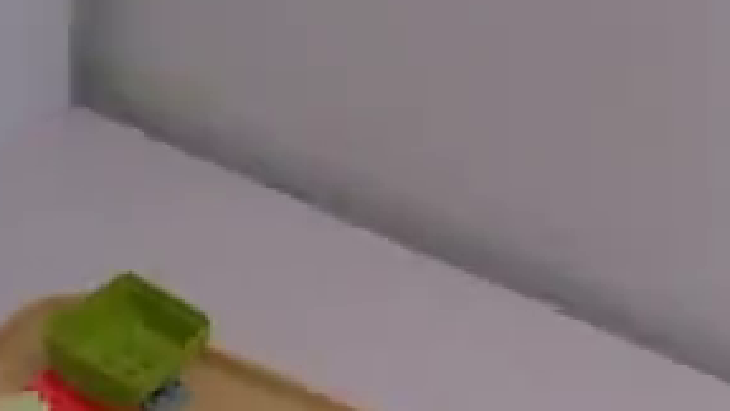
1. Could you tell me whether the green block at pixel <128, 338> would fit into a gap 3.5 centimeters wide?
Nope
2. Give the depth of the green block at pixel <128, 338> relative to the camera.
About 51.5 centimeters.
